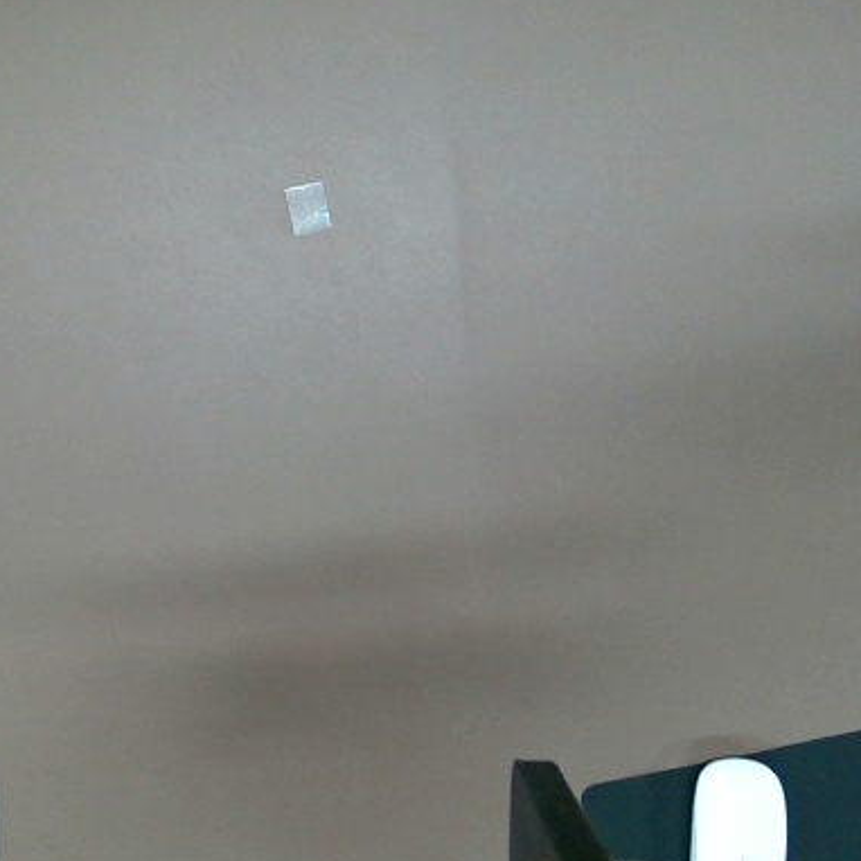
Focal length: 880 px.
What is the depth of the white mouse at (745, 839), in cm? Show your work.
True size ≈ 5.8 cm
Edge pixels: (693, 839), (785, 839)
Size in pixels = 785 − 693 = 92 px
Distance from the camera = focal length × true size / size in pixels = 880 × 5.8 / 92 = 55.5 cm
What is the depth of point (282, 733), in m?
0.585
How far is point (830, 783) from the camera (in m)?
0.570
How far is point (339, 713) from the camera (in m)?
0.582
